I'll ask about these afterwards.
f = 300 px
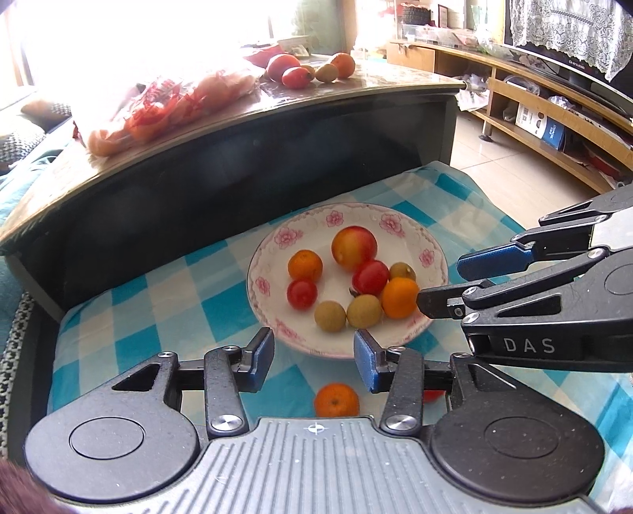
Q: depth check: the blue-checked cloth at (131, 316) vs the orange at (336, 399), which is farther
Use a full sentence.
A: Measured from the camera, the farther of the blue-checked cloth at (131, 316) and the orange at (336, 399) is the blue-checked cloth.
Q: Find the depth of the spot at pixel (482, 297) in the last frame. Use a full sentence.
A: The z-distance from the camera to the spot at pixel (482, 297) in the last frame is 105 millimetres.
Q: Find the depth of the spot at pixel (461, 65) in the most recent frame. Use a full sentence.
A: The distance from the camera to the spot at pixel (461, 65) in the most recent frame comes out to 1072 millimetres.
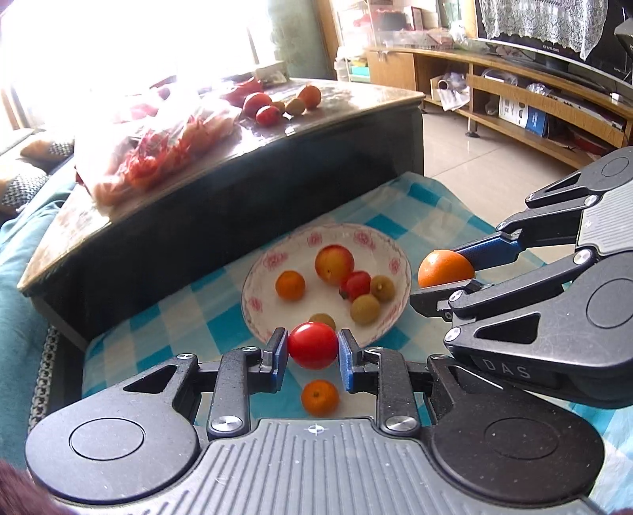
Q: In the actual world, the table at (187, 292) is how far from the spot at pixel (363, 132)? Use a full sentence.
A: The actual distance between the table at (187, 292) and the spot at pixel (363, 132) is close to 314 millimetres.
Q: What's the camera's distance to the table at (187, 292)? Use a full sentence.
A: Measured from the camera, the table at (187, 292) is 364 millimetres away.
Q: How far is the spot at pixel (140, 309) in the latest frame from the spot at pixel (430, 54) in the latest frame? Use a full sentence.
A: The spot at pixel (140, 309) in the latest frame and the spot at pixel (430, 54) in the latest frame sit about 1469 millimetres from each other.
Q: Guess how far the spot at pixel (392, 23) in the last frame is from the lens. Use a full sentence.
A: The distance from the camera to the spot at pixel (392, 23) in the last frame is 1215 millimetres.
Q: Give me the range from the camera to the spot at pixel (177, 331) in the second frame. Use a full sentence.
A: The spot at pixel (177, 331) in the second frame lies at roughly 325 millimetres from the camera.
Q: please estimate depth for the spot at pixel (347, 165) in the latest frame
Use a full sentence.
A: Relative to the camera, the spot at pixel (347, 165) in the latest frame sits at a depth of 380 millimetres.
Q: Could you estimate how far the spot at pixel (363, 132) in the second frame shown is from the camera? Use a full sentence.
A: Judging by eye, the spot at pixel (363, 132) in the second frame shown is 356 millimetres from the camera.
